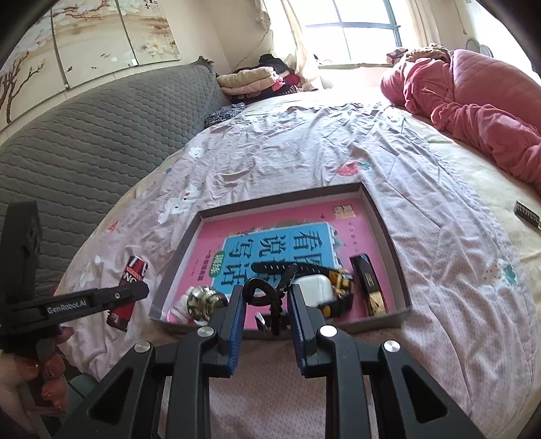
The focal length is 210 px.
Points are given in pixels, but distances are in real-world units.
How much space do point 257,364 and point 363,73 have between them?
9.914ft

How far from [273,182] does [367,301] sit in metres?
0.337

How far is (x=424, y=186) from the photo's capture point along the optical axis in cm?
31.7

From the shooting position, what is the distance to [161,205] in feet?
1.717

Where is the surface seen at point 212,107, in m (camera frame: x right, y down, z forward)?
(-0.446, -0.884, 1.437)

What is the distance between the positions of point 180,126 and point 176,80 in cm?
40.5

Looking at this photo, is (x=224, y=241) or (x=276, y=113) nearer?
(x=224, y=241)

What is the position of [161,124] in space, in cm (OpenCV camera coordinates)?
(-60.1, -54.7, 98.8)

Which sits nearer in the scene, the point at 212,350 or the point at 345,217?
the point at 212,350

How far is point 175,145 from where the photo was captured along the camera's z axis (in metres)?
1.073

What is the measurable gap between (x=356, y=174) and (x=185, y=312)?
38.9cm

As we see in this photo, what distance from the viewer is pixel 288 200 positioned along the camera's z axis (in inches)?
14.18

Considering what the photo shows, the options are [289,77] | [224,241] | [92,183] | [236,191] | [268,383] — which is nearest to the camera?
[268,383]

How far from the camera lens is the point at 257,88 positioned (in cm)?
162.4

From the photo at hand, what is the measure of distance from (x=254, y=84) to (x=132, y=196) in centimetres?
149.1

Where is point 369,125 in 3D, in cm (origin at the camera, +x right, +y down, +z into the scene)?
(32.2, -31.4, 59.3)

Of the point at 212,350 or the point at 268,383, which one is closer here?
the point at 212,350

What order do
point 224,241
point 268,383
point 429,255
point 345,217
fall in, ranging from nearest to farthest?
point 268,383, point 429,255, point 345,217, point 224,241

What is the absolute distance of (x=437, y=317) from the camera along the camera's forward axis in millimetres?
153

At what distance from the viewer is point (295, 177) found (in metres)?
0.450

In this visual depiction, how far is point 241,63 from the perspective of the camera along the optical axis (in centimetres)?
215.6

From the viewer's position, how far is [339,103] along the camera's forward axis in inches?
34.74

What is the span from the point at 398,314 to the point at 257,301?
134 mm
